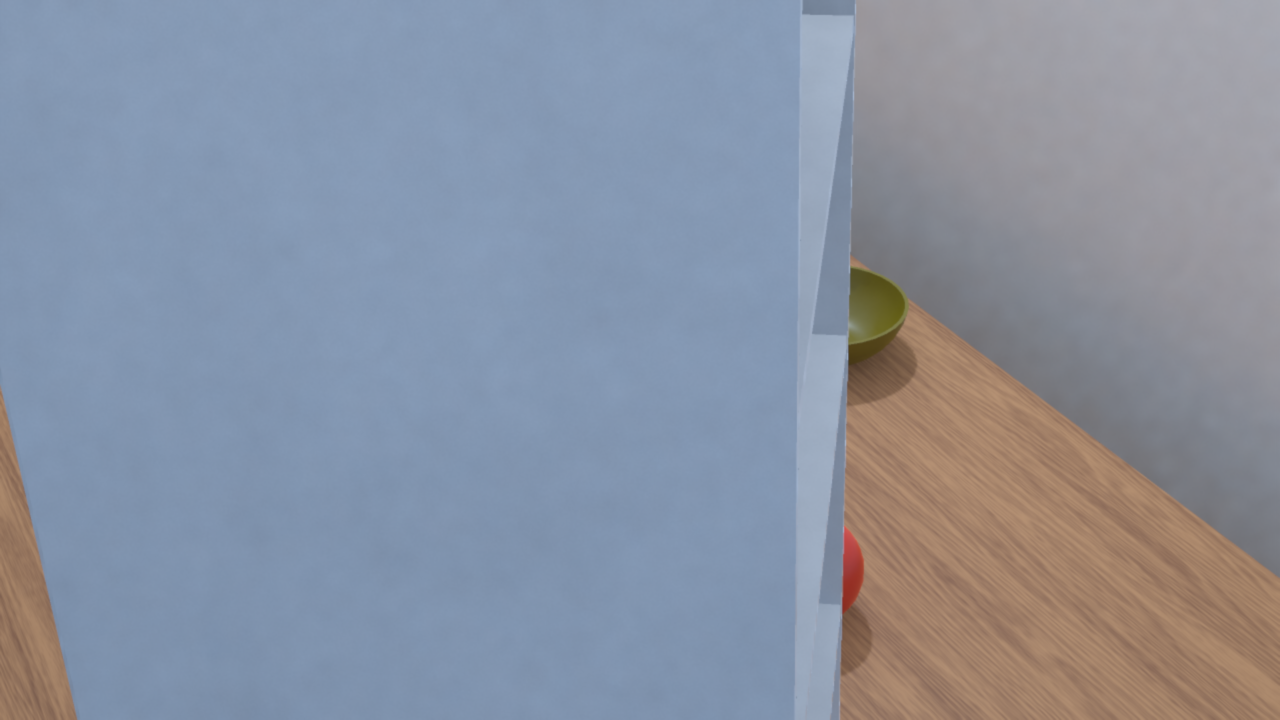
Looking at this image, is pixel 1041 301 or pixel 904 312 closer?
pixel 904 312

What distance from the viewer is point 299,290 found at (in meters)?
0.63

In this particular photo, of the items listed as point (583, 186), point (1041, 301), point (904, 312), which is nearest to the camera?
point (583, 186)

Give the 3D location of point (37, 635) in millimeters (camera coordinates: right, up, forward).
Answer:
(-407, -186, 1385)

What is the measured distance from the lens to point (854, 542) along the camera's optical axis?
1348 millimetres

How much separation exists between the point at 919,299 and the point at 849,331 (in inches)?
11.41

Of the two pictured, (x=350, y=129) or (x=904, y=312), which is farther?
(x=904, y=312)

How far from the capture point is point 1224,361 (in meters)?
1.57

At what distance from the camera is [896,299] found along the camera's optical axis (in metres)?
1.67

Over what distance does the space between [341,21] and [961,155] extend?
1.30 meters

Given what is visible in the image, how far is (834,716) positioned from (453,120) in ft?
2.07

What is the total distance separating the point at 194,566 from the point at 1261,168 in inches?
39.65

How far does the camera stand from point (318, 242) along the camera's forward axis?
0.62 metres

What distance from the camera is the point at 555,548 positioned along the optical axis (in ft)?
2.20

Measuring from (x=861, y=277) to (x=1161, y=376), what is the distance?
0.26 metres

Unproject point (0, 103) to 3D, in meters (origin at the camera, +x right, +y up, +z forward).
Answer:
(-0.191, 0.077, 0.613)

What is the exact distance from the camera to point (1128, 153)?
63.42 inches

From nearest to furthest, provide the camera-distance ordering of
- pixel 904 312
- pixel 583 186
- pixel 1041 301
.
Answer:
pixel 583 186
pixel 904 312
pixel 1041 301

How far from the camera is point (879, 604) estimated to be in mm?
1383

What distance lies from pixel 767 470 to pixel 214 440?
0.593 feet

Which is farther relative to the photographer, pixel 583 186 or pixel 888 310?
pixel 888 310

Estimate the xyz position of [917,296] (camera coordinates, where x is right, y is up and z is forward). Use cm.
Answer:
(26.6, 6.1, 195.9)

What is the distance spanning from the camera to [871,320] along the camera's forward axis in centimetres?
168.4
